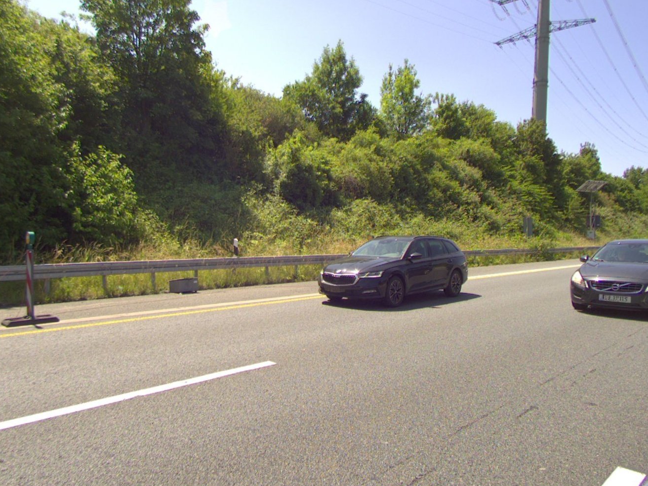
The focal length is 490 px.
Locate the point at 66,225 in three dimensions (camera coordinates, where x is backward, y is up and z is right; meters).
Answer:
(-14.40, 0.50, -7.92)

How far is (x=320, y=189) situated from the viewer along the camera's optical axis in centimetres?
2446

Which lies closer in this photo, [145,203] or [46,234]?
[46,234]

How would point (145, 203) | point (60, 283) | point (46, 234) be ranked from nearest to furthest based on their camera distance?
point (60, 283) → point (46, 234) → point (145, 203)

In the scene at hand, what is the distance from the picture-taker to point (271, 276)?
49.8ft

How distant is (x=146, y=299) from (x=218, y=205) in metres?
9.43

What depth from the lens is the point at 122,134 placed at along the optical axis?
21.8 meters

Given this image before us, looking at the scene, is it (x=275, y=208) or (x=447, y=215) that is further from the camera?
(x=447, y=215)

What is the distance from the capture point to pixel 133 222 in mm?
15908

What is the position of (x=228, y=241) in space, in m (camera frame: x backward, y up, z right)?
(-18.01, 0.04, -3.56)

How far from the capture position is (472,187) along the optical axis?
39136 mm

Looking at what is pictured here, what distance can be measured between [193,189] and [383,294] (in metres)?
12.1

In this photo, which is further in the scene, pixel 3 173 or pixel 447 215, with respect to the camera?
pixel 447 215

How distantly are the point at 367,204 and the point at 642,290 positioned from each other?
693 inches

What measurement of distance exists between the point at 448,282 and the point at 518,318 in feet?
9.82

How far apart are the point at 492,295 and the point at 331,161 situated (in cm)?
1568

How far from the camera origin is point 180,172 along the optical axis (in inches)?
853

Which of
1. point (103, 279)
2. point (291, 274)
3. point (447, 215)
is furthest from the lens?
point (447, 215)

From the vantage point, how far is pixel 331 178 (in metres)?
27.0

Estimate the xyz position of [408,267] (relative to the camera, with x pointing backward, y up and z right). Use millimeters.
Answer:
(-10704, -494, 1780)

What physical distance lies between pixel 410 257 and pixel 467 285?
4867 millimetres

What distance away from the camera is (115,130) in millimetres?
21614

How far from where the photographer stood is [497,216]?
3472 centimetres
